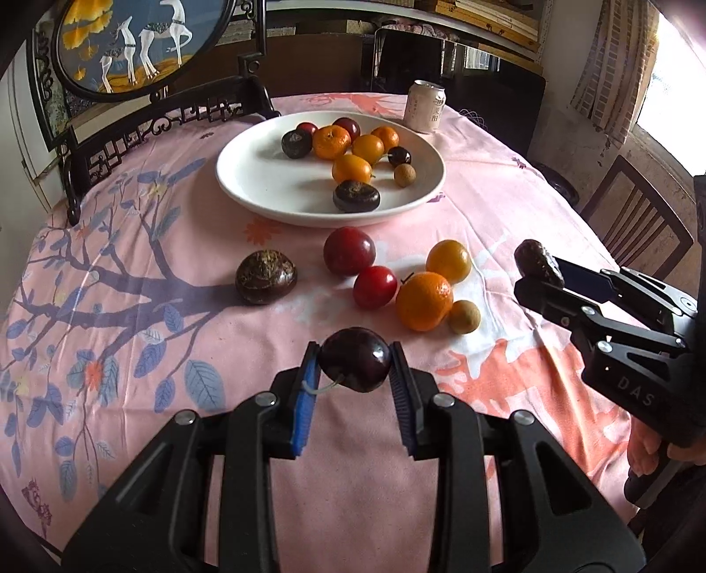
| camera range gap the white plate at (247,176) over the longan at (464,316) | 9.4 centimetres |
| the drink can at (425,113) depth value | 38.2 centimetres |
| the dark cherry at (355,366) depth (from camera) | 10.4 centimetres |
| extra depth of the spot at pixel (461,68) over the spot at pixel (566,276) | 169.4 centimetres |
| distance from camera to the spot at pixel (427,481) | 12.4 centimetres |
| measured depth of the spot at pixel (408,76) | 222.3 centimetres |
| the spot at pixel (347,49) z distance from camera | 79.6 centimetres |
